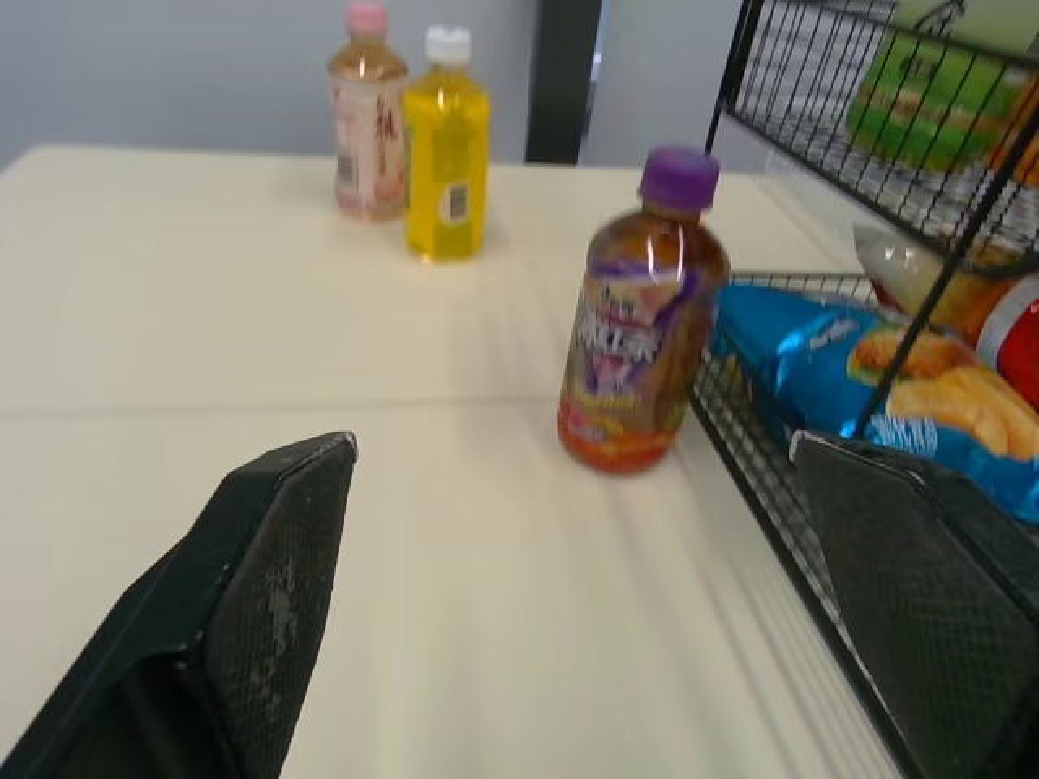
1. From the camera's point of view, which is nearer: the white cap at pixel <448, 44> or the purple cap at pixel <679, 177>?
the purple cap
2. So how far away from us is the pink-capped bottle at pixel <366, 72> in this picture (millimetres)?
roughly 461 millimetres
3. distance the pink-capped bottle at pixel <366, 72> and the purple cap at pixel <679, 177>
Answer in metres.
roughly 0.314 metres
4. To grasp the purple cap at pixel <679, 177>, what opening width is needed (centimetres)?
roughly 2.8 centimetres
